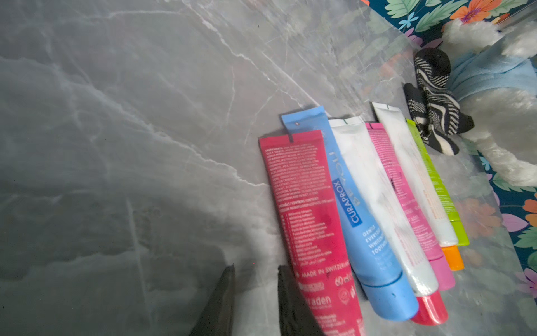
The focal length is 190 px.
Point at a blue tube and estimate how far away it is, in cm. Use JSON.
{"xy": [375, 265], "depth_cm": 12.2}
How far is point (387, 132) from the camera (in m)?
0.200
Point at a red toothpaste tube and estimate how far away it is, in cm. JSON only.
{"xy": [295, 156], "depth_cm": 12.1}
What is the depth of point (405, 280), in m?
0.124
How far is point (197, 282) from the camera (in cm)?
8.9
